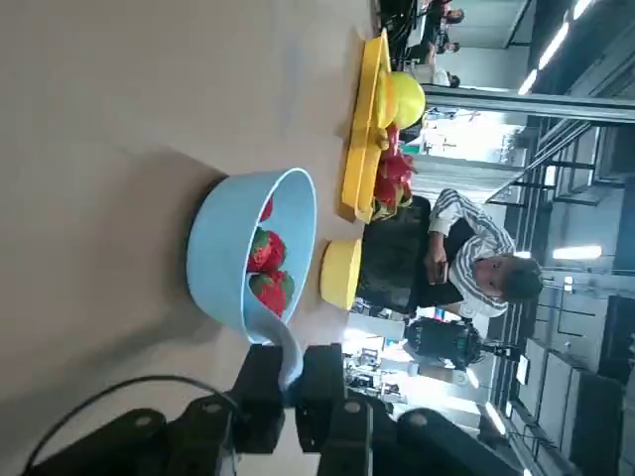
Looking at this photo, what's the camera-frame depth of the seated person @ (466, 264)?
1.473m

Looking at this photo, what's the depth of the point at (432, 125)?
6.585m

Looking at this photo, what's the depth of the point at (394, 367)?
2.548m

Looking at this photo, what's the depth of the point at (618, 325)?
4.883m

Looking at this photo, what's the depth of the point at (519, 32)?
5.967m

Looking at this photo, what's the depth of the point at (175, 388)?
0.242m

